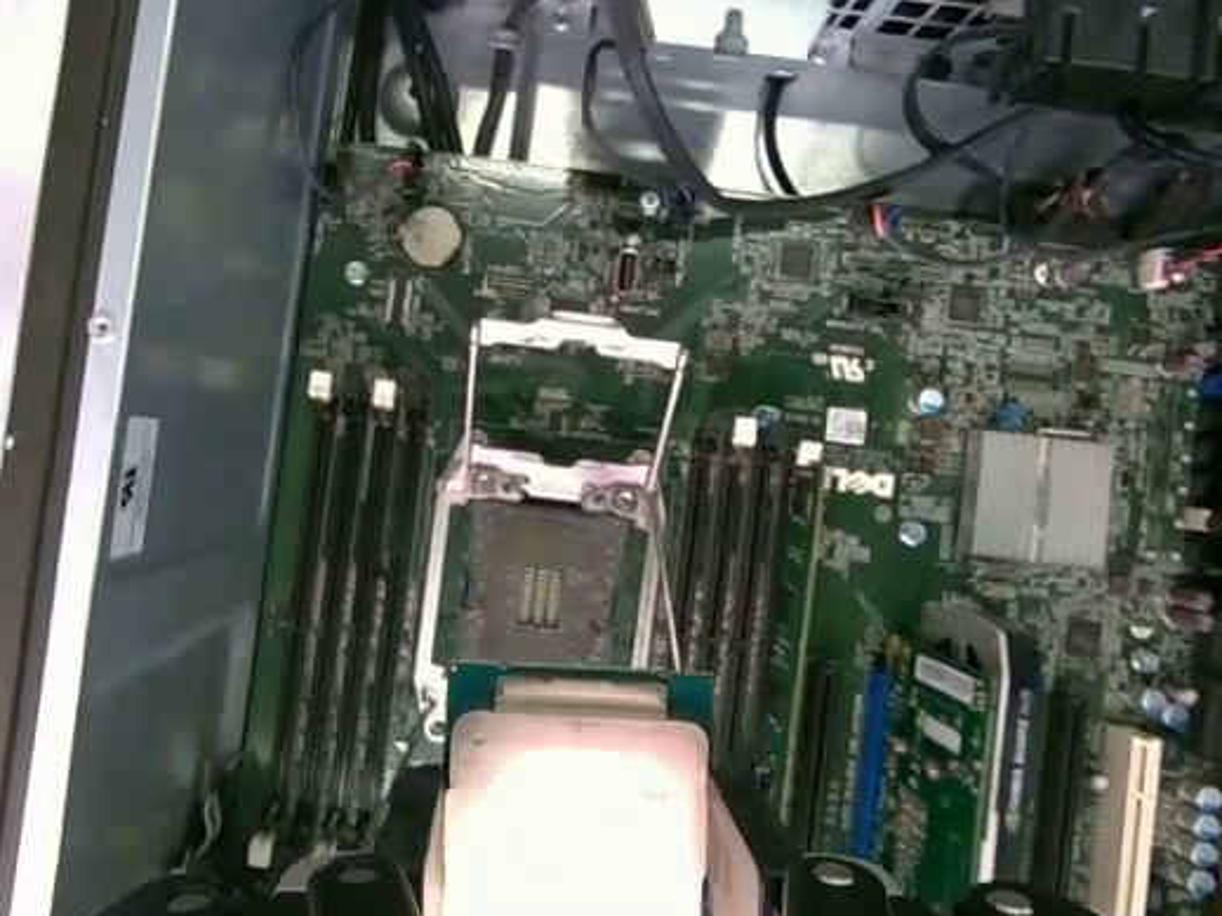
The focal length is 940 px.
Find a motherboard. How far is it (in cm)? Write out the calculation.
Pixel: (820, 465)
Endpoints: (273, 488), (1202, 598)
Span in the image = sqrt((1202 - 273)^2 + (598 - 488)^2) = 935 px
Physical span: about 30.6 cm
Depth = focal length * physical span / span in the image = 940 * 30.6 / 935 = 30.8 cm
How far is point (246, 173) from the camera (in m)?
0.243
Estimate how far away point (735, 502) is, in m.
0.305
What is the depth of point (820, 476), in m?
0.299
